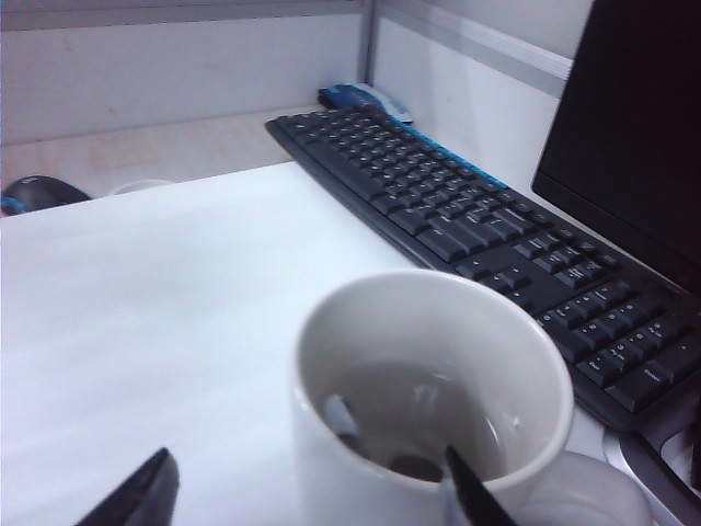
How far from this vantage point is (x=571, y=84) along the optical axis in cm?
28.2

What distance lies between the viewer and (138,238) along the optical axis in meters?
0.38

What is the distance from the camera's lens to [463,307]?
0.587 ft

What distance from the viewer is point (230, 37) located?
0.62 metres

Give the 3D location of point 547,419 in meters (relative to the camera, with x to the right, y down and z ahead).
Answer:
(0.056, 0.046, 0.146)

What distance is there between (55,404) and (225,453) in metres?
0.10

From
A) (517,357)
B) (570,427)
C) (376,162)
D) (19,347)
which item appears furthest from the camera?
(376,162)

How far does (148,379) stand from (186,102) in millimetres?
454

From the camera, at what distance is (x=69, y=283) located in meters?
0.34

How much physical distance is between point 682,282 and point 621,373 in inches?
2.32

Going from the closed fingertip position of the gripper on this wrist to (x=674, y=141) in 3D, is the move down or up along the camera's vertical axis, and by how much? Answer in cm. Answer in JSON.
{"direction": "up", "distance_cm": 9.5}

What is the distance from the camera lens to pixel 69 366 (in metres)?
0.28

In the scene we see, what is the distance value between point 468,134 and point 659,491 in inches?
17.50

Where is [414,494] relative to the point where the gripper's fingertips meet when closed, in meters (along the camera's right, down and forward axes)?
(0.023, 0.019, 0.024)

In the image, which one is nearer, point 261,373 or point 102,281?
point 261,373

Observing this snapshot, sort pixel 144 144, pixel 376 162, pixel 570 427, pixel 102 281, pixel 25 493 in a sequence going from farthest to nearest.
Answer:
pixel 144 144
pixel 376 162
pixel 102 281
pixel 25 493
pixel 570 427

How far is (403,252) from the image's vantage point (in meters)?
0.38

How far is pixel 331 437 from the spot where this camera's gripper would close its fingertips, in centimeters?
3.2

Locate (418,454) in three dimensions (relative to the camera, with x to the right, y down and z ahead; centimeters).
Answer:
(2.6, 8.0, 20.7)

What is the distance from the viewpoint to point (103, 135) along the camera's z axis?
59.9cm

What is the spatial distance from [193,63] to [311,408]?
58.9 cm

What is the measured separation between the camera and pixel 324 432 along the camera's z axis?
128mm

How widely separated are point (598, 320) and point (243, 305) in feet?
0.74

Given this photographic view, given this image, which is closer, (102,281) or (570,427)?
(570,427)

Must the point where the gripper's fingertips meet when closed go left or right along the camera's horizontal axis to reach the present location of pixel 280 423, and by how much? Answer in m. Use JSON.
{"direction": "left", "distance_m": 0.032}

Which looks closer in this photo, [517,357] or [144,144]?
[517,357]

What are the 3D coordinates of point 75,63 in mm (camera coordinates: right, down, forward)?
(-310, -219, 551)
